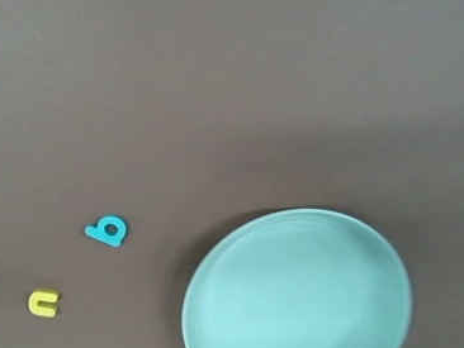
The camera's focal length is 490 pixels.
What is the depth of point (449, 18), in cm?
37.9
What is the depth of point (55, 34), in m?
0.37
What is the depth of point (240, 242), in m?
0.42
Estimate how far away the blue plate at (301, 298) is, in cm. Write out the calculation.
Physical size ≈ 19.6 cm
Opposite edges: (183, 318), (410, 301)
Size in pixels = √((410 - 183)² + (318 - 301)²) = 228 px
Distance from the camera = focal length × physical size / size in pixels = 490 × 19.6 / 228 = 42.1 cm
